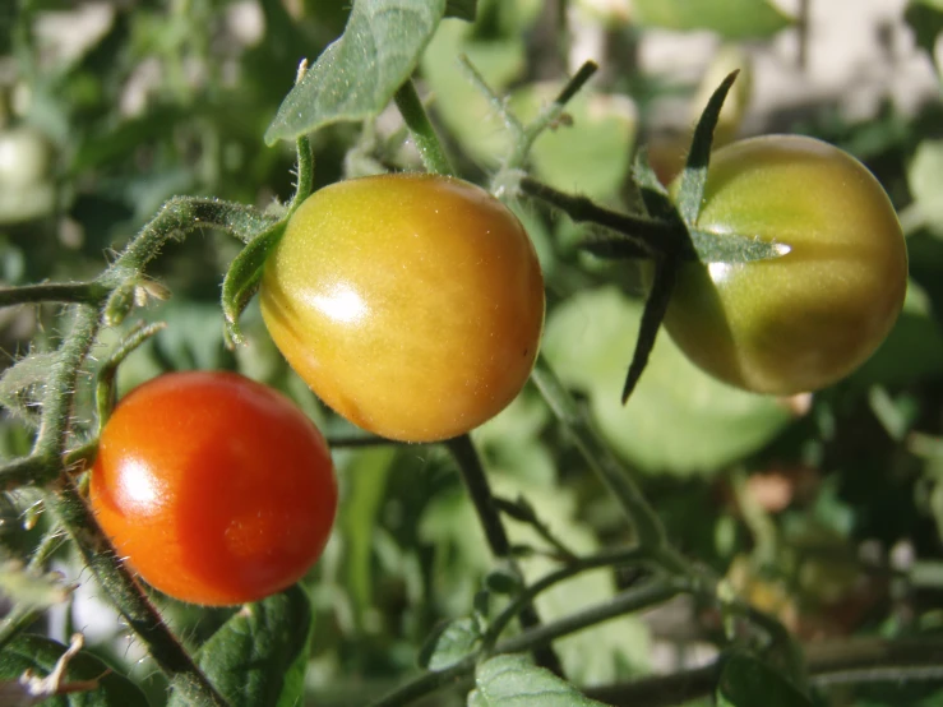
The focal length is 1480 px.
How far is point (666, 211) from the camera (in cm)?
17.4
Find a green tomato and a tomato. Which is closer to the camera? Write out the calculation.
Green tomato: at (798, 286), depth ≈ 16.9 cm
Tomato: at (406, 304), depth ≈ 14.5 cm
Comparison: 14.5 < 16.9
Closer to the camera: tomato
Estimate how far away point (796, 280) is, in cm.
16.9
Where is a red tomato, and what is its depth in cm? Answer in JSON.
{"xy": [213, 486], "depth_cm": 15.7}
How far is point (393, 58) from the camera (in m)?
0.14
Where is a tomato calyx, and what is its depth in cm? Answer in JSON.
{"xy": [662, 227], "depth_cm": 17.2}
